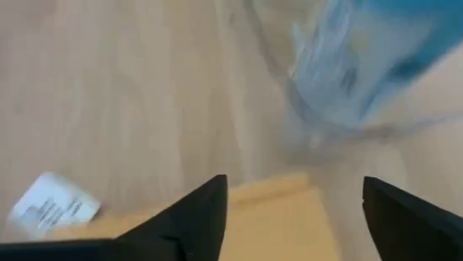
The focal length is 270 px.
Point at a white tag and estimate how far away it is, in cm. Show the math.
Position in the image: (53, 205)
Edge pixels: (26, 190), (73, 224)
Apparent size = sqrt((73 - 26)**2 + (224 - 190)**2) = 58 px
True size ~ 4.3 cm
Depth = focal length * true size / apparent size = 270 * 4.3 / 58 = 20.0 cm
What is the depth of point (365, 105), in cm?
13.0
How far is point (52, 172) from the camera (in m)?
0.202
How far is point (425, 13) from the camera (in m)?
0.083
